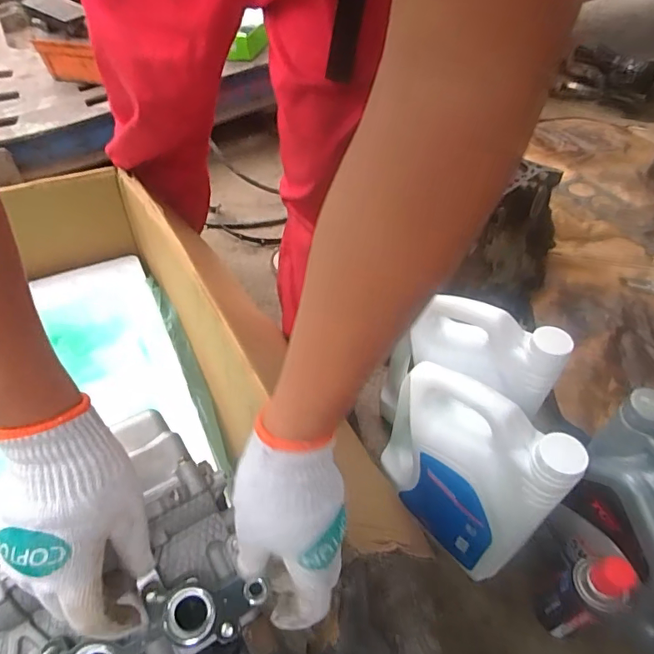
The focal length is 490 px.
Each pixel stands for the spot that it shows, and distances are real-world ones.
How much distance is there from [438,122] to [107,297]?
27.80 inches

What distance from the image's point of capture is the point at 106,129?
1306 mm

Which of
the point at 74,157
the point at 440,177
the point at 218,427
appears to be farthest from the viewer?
the point at 74,157

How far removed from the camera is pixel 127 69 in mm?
589

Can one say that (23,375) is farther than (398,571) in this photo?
No

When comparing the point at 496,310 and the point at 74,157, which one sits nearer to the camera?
the point at 496,310

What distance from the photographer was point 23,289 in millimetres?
302

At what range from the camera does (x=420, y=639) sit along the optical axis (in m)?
0.61

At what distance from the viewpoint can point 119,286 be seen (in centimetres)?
81.6

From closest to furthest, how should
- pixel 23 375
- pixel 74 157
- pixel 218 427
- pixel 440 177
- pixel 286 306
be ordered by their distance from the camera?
pixel 440 177
pixel 23 375
pixel 218 427
pixel 286 306
pixel 74 157

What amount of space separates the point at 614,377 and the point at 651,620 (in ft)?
1.35

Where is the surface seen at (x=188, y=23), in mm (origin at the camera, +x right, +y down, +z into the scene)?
(-141, -307, 517)

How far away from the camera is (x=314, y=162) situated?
491mm

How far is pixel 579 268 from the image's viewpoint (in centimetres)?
113.9

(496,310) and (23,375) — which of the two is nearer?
(23,375)

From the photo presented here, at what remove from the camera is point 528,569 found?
2.222ft

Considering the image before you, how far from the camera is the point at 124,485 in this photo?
326mm

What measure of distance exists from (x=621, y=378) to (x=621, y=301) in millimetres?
255

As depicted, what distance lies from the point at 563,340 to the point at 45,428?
0.53 m

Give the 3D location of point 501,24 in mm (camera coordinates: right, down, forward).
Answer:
(68, -118, 202)

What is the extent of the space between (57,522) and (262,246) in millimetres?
945

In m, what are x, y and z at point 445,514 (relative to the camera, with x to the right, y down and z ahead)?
(0.152, 0.242, 0.622)

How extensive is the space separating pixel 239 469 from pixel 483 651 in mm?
483
